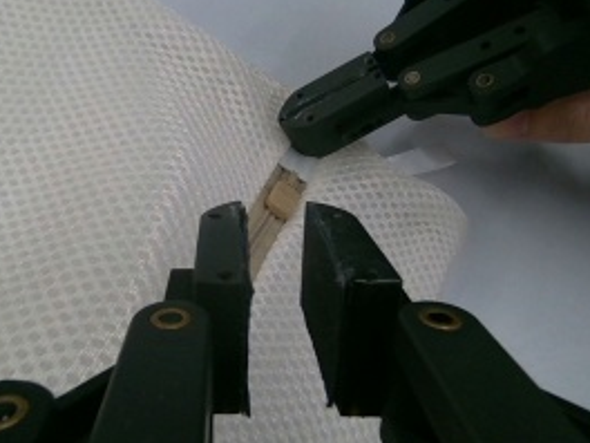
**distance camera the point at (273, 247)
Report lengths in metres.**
0.174

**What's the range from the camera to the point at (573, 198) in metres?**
0.267

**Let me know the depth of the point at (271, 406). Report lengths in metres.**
0.148

